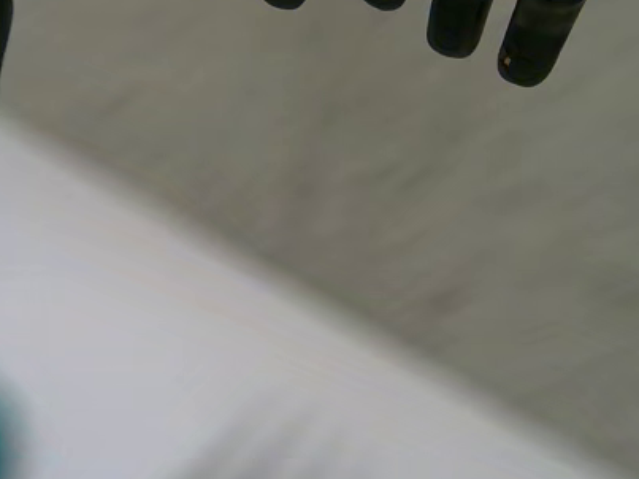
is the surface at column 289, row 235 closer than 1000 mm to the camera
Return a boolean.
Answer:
True
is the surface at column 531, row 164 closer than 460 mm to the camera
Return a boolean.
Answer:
False
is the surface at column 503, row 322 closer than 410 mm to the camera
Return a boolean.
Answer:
False
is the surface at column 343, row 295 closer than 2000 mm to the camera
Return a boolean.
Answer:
True
